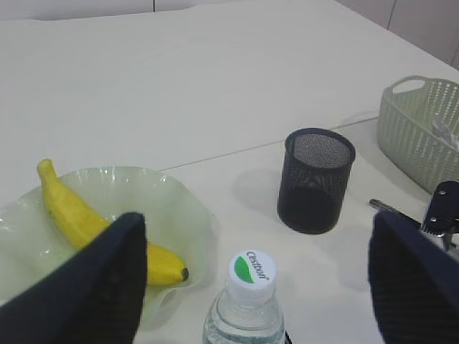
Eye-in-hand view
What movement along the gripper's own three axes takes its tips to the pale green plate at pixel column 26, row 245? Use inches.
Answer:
Left by 9.2 in / down by 8.5 in / forward by 11.7 in
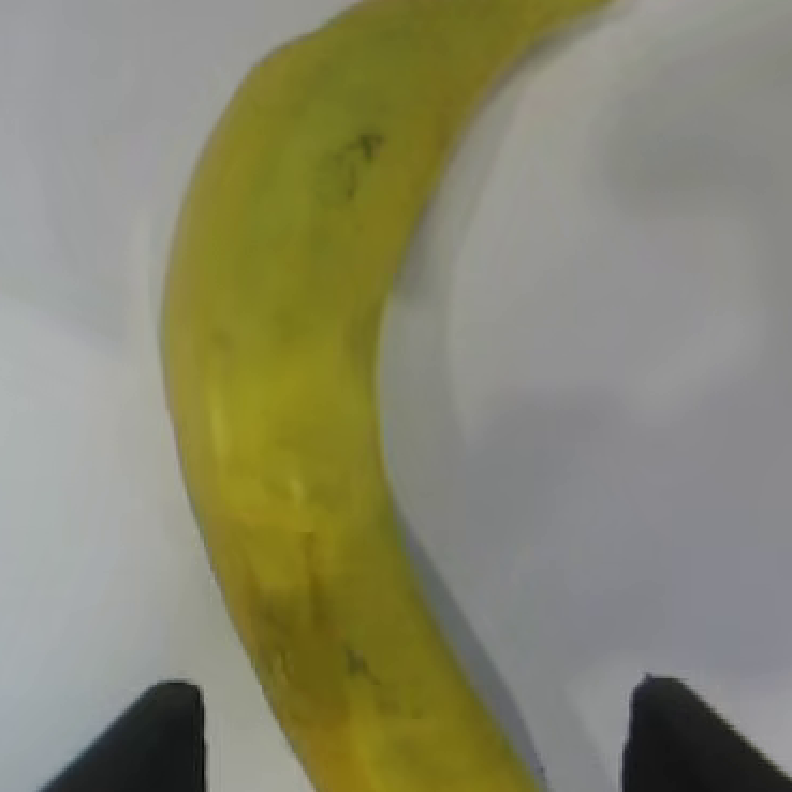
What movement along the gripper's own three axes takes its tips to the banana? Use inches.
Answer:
Left by 0.5 in / up by 2.4 in / forward by 2.5 in
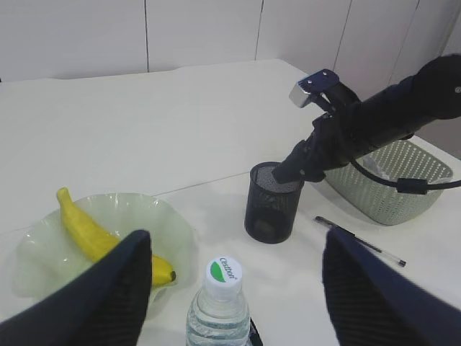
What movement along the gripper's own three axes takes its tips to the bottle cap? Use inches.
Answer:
Left by 0.4 in / down by 4.7 in / forward by 5.2 in
